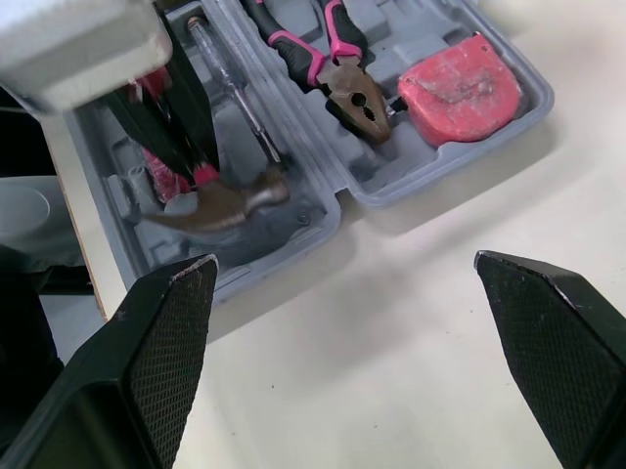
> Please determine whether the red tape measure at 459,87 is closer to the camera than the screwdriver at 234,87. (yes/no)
Yes
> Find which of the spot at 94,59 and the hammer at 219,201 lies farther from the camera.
hammer at 219,201
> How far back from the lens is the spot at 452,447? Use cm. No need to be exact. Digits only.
17
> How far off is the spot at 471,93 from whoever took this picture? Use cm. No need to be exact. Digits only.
20
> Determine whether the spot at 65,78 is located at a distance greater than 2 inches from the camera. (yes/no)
Yes
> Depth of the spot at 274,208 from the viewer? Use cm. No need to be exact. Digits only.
21
